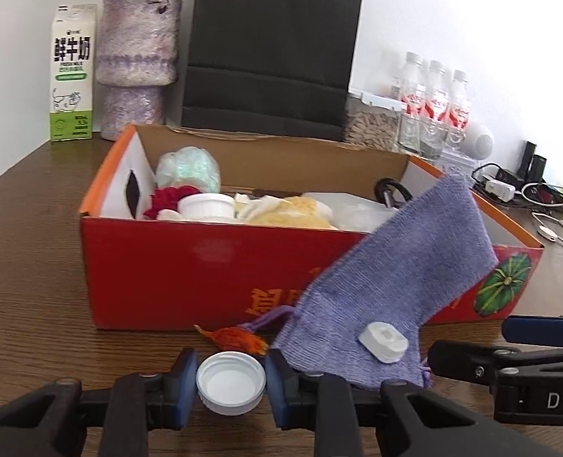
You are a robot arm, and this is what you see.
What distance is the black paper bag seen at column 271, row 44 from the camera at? Approx. 20.7 inches
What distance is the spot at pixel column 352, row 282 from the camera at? Approx. 7.9 inches
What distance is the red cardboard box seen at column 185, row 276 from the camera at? Approx. 7.2 inches
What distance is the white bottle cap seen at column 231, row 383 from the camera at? Approx. 4.8 inches
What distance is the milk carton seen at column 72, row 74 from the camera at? Approx. 19.3 inches
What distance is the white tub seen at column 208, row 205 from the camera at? Approx. 9.8 inches
